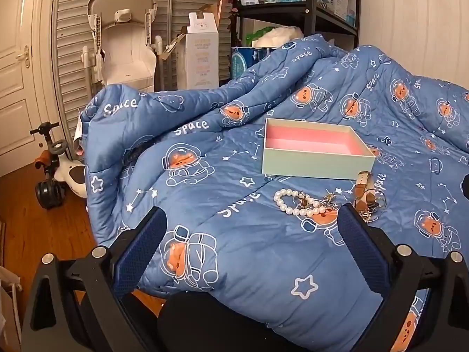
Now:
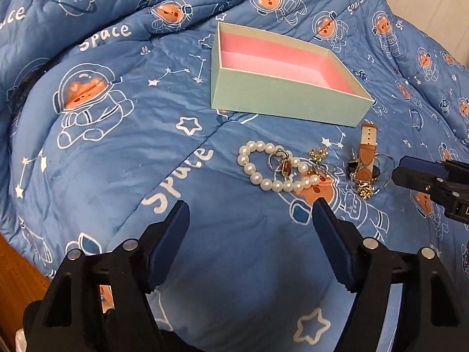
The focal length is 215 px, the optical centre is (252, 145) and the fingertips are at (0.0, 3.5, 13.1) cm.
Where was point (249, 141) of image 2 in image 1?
[282, 189]
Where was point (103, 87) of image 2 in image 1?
[194, 159]
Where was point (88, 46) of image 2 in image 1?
[180, 132]
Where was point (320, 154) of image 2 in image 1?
[330, 197]
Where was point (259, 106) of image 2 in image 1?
[292, 171]
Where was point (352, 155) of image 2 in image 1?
[354, 195]
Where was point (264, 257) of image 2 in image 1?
[280, 243]
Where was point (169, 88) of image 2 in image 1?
[236, 162]
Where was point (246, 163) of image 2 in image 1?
[278, 200]
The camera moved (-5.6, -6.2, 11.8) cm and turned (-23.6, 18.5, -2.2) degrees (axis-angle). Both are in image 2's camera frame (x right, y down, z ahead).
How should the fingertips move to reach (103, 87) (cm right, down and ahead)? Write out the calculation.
In image 1: (194, 159)
Lens distortion: too large to triangulate
Estimated depth ≈ 17.2 cm
Right of the camera ≈ -15.0 cm
Down from the camera ≈ -5.8 cm
From the fingertips = (right, down, depth) − fingertips = (-15.0, -5.8, 17.2) − (0.0, 3.5, 13.1) = (-15.0, -9.3, 4.1) cm
Between the fingers? no
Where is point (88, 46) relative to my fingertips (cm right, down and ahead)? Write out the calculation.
In image 1: (180, 132)
Lens distortion: too large to triangulate
Estimated depth ≈ 18.3 cm
Right of the camera ≈ -20.1 cm
Down from the camera ≈ -12.1 cm
From the fingertips = (right, down, depth) − fingertips = (-20.1, -12.1, 18.3) − (0.0, 3.5, 13.1) = (-20.1, -15.6, 5.2) cm
Between the fingers? no
